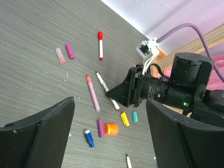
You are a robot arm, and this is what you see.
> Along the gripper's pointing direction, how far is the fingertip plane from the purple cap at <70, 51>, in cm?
Around 21.7 cm forward.
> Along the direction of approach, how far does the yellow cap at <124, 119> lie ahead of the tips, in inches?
Something like 3.7 in.
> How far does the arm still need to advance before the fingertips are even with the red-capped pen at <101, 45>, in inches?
11.6 in ahead.
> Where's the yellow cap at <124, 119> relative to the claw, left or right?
right
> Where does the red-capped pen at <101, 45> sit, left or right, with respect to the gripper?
My answer: left.
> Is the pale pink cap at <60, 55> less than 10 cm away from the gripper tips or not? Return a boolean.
false
